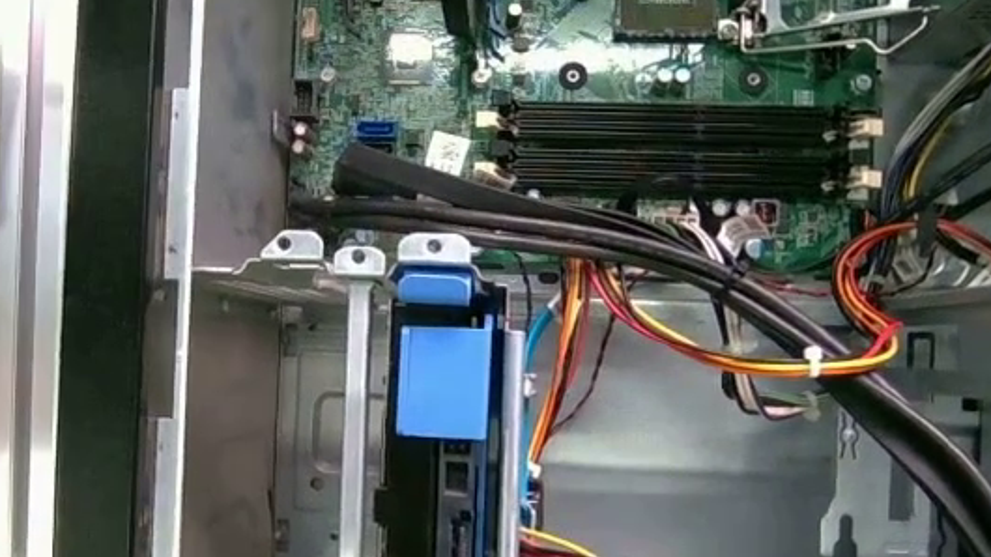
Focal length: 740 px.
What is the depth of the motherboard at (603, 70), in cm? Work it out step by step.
True size ≈ 24.4 cm
Edge pixels: (296, 63), (877, 78)
Apparent size = √((877 - 296)² + (78 - 63)²) = 581 px
Distance from the camera = focal length · true size / apparent size = 740 · 24.4 / 581 = 31.1 cm
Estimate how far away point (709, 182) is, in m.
0.301
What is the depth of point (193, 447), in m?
0.232
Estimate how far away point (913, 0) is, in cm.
28.0
